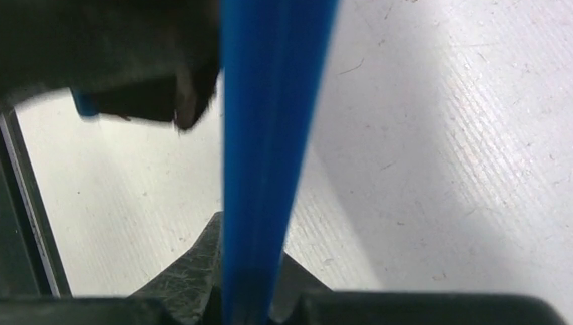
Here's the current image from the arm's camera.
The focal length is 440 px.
Query: Can you tell me whether pixel x=13, y=126 or pixel x=196, y=158 is closer to the camera?
Result: pixel x=196, y=158
Query: When you look at this picture and think about how far things are from the camera, which would you say is nearer, pixel x=326, y=183 or pixel x=559, y=175?
Result: pixel x=559, y=175
Query: If you measured from the camera, would pixel x=46, y=173 or pixel x=295, y=134 be closer?
Result: pixel x=295, y=134
